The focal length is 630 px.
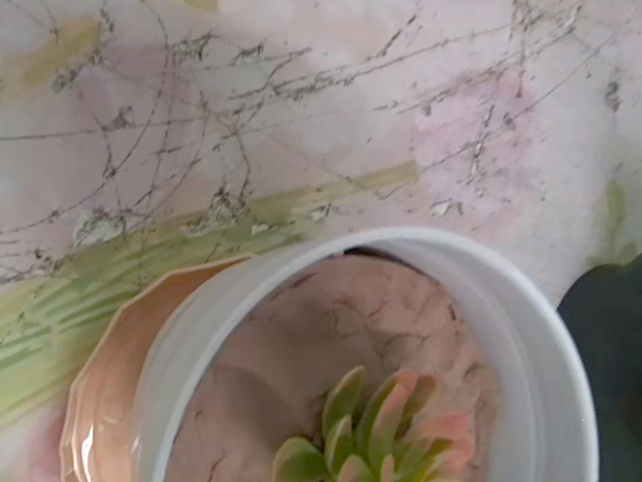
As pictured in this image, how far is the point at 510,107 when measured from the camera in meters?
0.319

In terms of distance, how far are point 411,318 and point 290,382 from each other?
43 millimetres

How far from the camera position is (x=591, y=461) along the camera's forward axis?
0.615 ft

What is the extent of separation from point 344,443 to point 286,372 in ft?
0.088

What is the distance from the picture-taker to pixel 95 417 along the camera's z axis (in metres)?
0.245

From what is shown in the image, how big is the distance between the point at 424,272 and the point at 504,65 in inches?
5.86

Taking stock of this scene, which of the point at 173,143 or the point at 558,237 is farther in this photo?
the point at 558,237

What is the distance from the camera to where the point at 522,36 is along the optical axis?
0.319 meters

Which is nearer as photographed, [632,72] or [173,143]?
[173,143]

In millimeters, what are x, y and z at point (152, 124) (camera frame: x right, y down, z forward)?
(-68, -43, 249)

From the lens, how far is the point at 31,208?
0.761 feet

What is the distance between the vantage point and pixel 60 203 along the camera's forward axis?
236mm

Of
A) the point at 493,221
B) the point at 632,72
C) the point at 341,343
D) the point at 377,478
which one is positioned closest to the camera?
the point at 377,478

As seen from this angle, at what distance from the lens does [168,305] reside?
24.7cm

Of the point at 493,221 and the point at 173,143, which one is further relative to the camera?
the point at 493,221

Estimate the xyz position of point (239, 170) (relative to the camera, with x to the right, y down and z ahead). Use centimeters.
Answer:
(-3.5, -2.7, 26.5)

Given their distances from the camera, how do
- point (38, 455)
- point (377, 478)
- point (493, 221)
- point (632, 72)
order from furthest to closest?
point (632, 72)
point (493, 221)
point (38, 455)
point (377, 478)

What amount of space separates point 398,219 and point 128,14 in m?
0.144

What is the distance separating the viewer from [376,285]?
194mm

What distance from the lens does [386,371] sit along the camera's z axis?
19.9 cm

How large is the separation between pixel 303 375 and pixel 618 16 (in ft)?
0.860

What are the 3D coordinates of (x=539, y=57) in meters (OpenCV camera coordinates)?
(0.104, -0.083, 0.324)

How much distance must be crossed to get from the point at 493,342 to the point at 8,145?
0.600ft
